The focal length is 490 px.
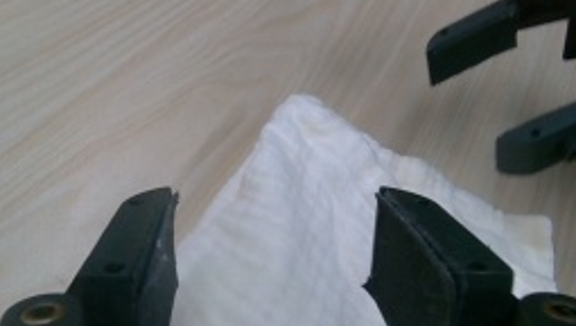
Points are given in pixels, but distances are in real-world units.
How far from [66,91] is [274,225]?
11.1 cm

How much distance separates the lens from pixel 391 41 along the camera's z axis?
314mm

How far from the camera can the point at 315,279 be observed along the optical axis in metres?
0.164

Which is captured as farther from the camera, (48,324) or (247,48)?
(247,48)

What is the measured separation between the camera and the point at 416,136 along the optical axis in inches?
10.61

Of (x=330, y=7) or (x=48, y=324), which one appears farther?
(x=330, y=7)

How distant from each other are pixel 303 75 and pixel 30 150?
14.3 centimetres

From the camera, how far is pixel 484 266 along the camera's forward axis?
7.4 cm

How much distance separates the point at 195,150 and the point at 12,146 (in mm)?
74

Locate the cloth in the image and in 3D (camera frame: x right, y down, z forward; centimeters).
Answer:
(292,309), at (0.1, 4.6, 15.4)

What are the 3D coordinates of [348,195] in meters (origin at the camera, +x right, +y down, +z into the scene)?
(0.023, 0.013, 0.193)

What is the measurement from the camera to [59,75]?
0.208 m

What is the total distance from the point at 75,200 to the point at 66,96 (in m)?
0.052

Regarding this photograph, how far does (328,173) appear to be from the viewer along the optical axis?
0.194 metres

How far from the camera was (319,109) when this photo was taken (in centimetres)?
21.1

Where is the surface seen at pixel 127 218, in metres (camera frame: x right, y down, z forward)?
(-0.030, 0.010, 0.089)

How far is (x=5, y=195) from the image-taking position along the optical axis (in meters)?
0.168
